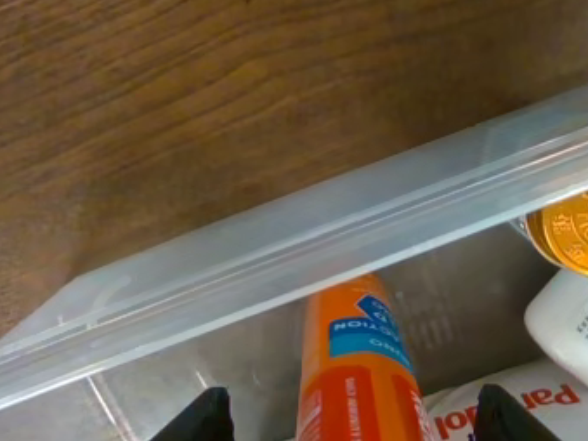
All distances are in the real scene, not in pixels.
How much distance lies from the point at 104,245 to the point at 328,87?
9.2cm

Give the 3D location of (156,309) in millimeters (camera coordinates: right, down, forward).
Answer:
(-23, 15, 100)

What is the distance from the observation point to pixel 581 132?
0.095 m

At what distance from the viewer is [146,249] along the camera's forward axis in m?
0.199

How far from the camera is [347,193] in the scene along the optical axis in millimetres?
184

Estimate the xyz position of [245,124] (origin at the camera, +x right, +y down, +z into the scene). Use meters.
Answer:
(-0.015, -0.031, 0.187)

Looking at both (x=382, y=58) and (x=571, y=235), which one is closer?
(x=571, y=235)

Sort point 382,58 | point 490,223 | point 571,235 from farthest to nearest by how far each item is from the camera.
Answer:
1. point 382,58
2. point 571,235
3. point 490,223

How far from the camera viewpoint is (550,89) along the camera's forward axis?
0.595 feet

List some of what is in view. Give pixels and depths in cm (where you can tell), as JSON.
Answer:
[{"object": "upright orange tube", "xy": [366, 407]}, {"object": "flat white box", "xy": [578, 419], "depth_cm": 16.4}]

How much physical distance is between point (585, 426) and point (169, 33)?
17.6 cm

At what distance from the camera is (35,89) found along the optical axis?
0.612 ft

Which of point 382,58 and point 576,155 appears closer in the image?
point 576,155

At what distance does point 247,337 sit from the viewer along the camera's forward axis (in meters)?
0.206

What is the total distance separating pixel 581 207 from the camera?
13.8 centimetres

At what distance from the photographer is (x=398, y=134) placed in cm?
18.7

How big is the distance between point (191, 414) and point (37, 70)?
0.141 meters

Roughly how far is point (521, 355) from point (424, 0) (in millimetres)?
132
